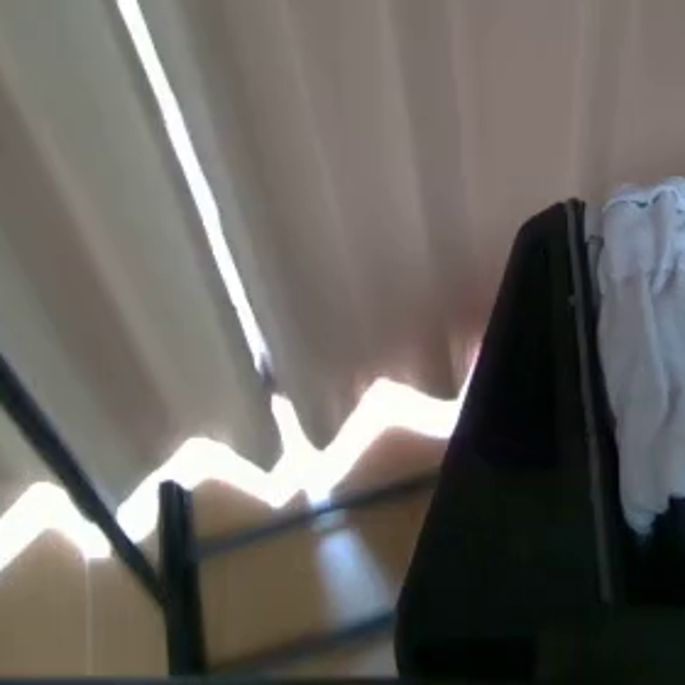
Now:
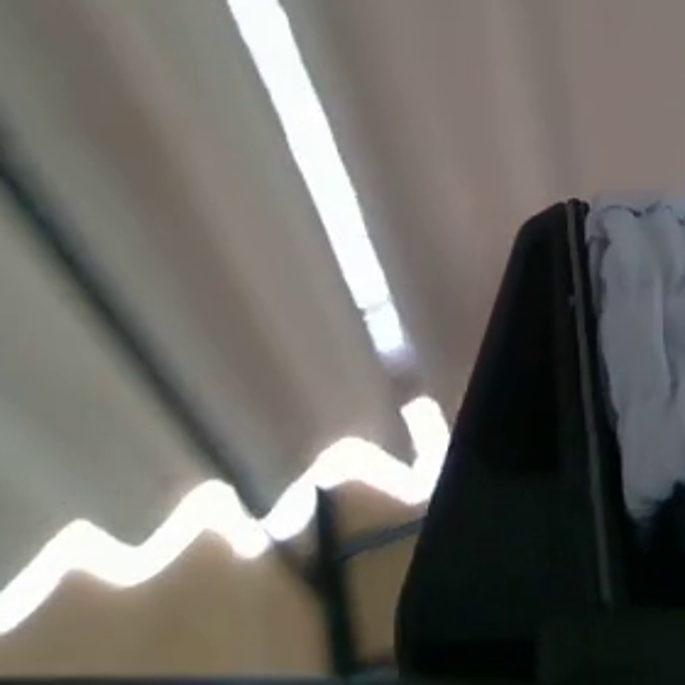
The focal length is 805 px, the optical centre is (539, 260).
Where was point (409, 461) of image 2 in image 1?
[268, 462]
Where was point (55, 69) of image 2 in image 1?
out of view
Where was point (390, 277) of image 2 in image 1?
[248, 278]
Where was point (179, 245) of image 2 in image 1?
[28, 233]
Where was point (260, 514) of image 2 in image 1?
[104, 516]
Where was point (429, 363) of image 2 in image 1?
[288, 359]
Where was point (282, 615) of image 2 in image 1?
[128, 621]
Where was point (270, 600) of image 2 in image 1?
[115, 606]
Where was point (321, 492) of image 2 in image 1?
[171, 493]
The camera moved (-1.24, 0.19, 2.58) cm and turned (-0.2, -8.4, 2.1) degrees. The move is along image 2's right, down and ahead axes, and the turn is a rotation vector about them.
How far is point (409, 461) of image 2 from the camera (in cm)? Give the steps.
Same point in image 1: (268, 462)
Lens distortion: small
With the camera's turn undone = (268, 462) rotated by (0.2, 8.4, -2.1) degrees = (401, 459)
Parallax in x = 401 - 409 = -8 px, too small to triangulate
Depth ~ 109.3 cm
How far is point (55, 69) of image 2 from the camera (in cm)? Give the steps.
Same point in image 1: out of view, so can't triangulate
Depth ~ 63.8 cm
